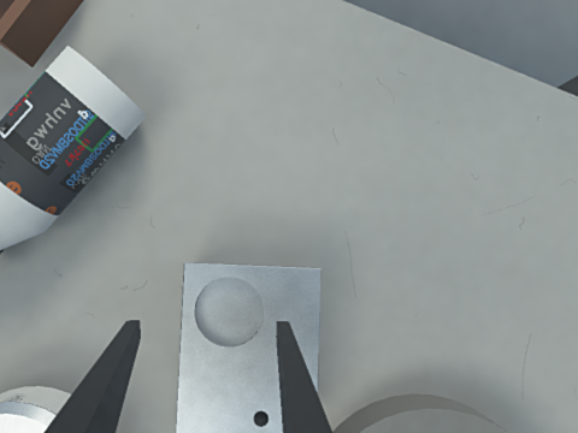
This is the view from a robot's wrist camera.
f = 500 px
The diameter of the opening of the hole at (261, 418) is 0.7 centimeters.
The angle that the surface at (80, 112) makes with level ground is 24°.
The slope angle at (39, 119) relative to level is 2°.
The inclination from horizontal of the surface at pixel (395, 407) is 90°.
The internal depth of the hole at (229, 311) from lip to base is 0.4 centimeters.
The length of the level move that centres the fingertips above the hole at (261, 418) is 5.1 centimeters.
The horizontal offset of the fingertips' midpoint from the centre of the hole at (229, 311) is 0.4 centimeters.
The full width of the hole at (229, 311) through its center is 3.0 centimeters.
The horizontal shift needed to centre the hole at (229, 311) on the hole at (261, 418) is 4.7 centimeters.
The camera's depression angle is 84°.
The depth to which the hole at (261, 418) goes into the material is 1.3 centimeters.
